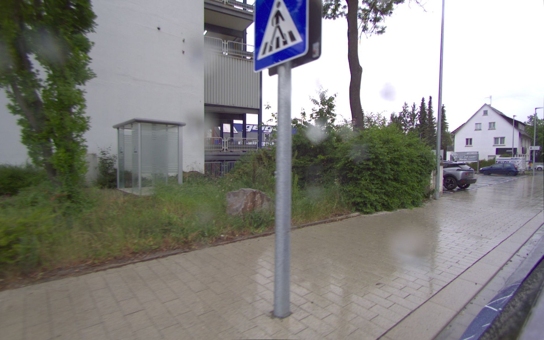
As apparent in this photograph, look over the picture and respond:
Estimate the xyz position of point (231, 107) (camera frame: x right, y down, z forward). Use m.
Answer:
(-2.38, -3.68, 18.23)

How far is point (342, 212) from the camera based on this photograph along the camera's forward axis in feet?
25.0

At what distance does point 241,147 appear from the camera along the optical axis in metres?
18.7

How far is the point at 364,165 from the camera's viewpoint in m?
7.99

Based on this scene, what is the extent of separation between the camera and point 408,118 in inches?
2550

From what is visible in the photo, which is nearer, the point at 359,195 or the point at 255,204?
the point at 255,204

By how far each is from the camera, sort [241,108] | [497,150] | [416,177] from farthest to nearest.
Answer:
1. [497,150]
2. [241,108]
3. [416,177]

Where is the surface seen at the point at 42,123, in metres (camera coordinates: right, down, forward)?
(-4.36, -0.80, 5.44)

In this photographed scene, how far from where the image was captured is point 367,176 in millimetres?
7969

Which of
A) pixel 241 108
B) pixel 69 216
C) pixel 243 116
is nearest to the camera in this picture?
pixel 69 216

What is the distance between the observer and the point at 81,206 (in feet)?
17.3

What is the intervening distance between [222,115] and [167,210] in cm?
1518

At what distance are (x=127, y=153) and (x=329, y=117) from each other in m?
8.21

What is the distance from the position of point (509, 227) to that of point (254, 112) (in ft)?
48.7

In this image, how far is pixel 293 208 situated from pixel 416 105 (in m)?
68.0

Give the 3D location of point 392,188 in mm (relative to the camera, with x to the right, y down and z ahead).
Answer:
(3776, 641, 8553)

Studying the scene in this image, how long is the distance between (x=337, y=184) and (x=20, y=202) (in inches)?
273

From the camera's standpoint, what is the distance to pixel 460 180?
15555mm

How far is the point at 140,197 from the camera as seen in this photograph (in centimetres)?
783

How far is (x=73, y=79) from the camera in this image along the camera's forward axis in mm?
5246

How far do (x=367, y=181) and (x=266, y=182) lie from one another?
10.1 ft

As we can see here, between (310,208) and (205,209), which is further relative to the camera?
(310,208)

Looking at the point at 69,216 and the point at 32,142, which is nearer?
the point at 69,216
